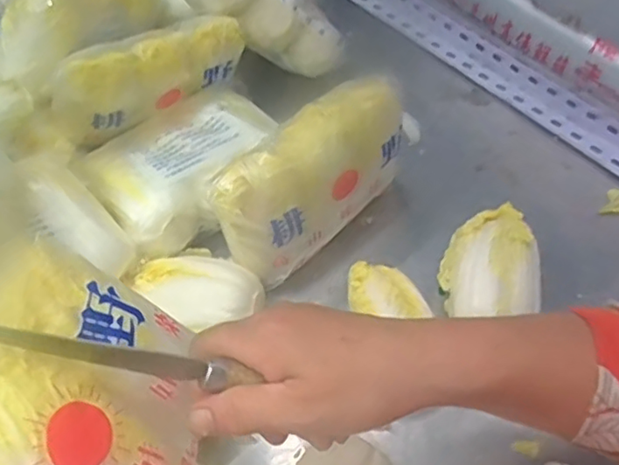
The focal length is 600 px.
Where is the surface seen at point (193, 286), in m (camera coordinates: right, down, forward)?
(-0.099, 0.046, 0.510)

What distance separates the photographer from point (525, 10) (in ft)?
2.51

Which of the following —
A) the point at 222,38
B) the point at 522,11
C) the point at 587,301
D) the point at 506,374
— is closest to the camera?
the point at 506,374

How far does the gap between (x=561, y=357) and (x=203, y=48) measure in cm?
43.7

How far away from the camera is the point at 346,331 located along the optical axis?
286mm

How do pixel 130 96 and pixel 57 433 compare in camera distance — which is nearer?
pixel 57 433

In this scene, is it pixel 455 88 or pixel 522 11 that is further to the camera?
pixel 522 11

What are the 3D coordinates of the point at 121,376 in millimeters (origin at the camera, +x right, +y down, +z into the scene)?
(-93, 71, 297)

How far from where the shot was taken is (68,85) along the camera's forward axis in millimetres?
514

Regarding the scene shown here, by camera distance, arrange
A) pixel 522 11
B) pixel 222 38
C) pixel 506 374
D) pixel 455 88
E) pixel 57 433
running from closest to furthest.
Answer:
pixel 57 433 < pixel 506 374 < pixel 222 38 < pixel 455 88 < pixel 522 11

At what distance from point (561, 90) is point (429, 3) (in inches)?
7.67

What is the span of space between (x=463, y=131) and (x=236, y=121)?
246 mm

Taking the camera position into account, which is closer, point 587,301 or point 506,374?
point 506,374

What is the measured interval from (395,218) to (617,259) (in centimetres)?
20.7

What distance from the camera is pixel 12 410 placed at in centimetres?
25.1

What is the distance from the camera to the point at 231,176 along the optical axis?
468 millimetres

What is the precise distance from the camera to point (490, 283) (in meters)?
0.47

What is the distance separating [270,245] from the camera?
1.650ft

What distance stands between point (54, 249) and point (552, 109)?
20.87 inches

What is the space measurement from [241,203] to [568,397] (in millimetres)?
273

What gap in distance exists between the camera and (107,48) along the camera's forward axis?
0.54 metres

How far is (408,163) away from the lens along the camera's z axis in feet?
2.04

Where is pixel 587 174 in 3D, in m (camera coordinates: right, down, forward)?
(0.281, -0.059, 0.606)
